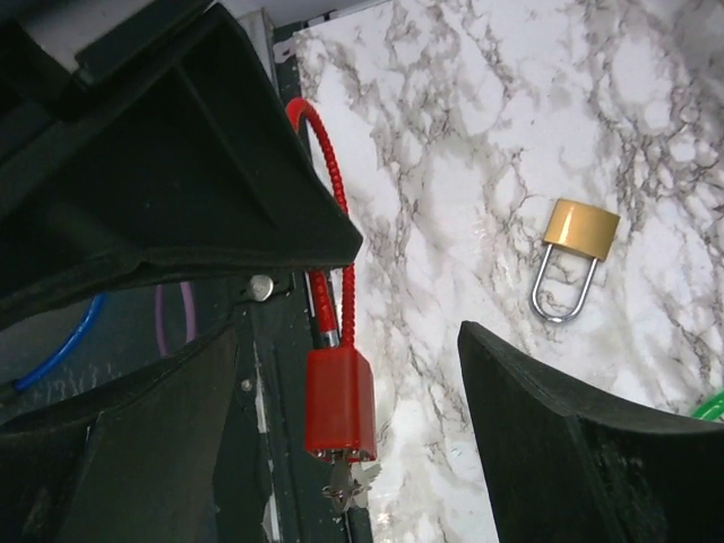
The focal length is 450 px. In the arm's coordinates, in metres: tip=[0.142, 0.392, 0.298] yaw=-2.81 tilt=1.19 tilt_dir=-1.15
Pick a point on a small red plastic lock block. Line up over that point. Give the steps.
Small red plastic lock block: at (341, 387)
Going straight down, the gripper lands at: (346, 332)
Gap right in the picture: about 0.002 m
Gap up in the picture: about -0.019 m
Picture right, in the arm's axes = (cos(yaw), sin(yaw)) = (cos(-2.81), sin(-2.81)) = (-0.946, -0.326)
Picture up, in the arm's axes = (-sin(yaw), cos(yaw)) = (0.326, -0.946)
Move = gap right * picture right + gap up * picture up = 0.002 * (-0.946, -0.326) + (-0.019) * (0.326, -0.946) = (-0.008, 0.017) m
New position = tip + move = (0.142, 0.392) + (-0.008, 0.017) = (0.134, 0.409) m
Length of the move = sqrt((-0.008)^2 + 0.017^2) = 0.019 m
Lined up before the move (within 0.02 m)? 0.019 < 0.02, so yes
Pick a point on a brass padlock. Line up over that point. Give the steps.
Brass padlock: at (582, 229)
Going straight down, the gripper lands at: (346, 332)
Gap right in the picture: about 0.154 m
Gap up in the picture: about 0.134 m
Picture right, in the arm's axes = (cos(yaw), sin(yaw)) = (cos(-2.81), sin(-2.81)) = (-0.946, -0.326)
Picture up, in the arm's axes = (-sin(yaw), cos(yaw)) = (0.326, -0.946)
Move = gap right * picture right + gap up * picture up = 0.154 * (-0.946, -0.326) + 0.134 * (0.326, -0.946) = (-0.102, -0.177) m
New position = tip + move = (0.142, 0.392) + (-0.102, -0.177) = (0.040, 0.215) m
Length of the move = sqrt((-0.102)^2 + (-0.177)^2) = 0.204 m
Lined up before the move (within 0.02 m)? 0.204 >= 0.02, so no
